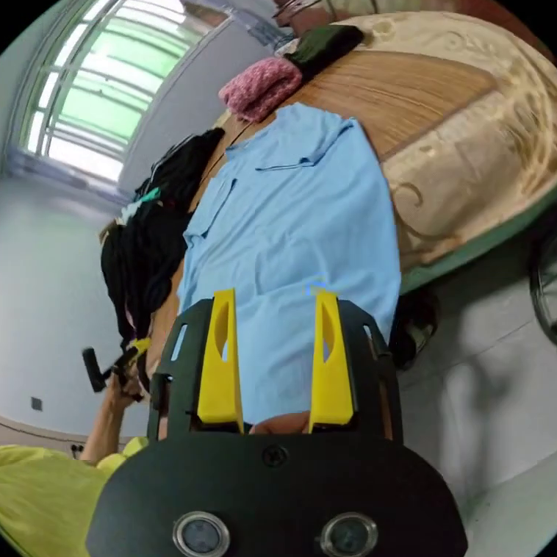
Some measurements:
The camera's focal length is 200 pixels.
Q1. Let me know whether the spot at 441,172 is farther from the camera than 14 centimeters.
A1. Yes.

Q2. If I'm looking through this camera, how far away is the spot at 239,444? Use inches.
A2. 1.7 inches.

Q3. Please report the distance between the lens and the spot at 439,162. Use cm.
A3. 19.4 centimeters.

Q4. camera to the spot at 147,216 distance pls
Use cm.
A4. 79.7 centimeters.

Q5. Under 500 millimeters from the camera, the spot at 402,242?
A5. Yes.

